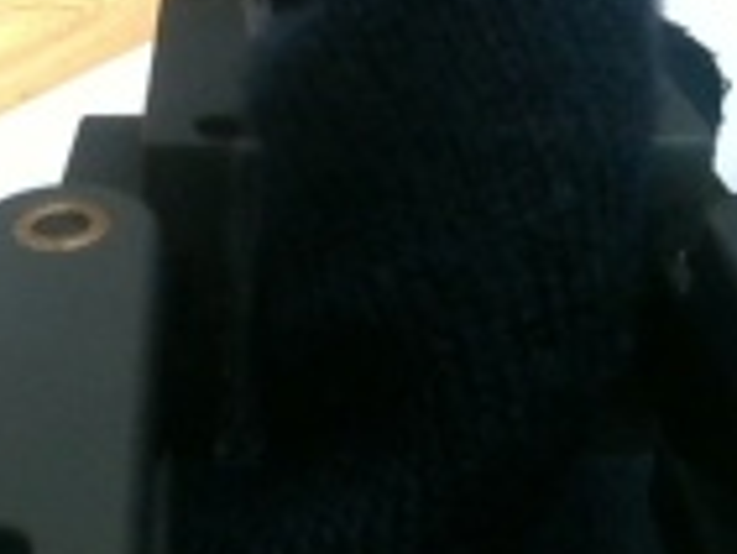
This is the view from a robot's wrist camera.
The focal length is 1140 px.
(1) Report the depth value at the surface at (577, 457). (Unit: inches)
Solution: 3.4 inches
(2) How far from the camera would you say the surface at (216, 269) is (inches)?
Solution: 3.5 inches
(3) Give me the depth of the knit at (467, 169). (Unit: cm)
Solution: 7.9 centimetres
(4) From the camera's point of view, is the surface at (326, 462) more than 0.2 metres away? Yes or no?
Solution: no
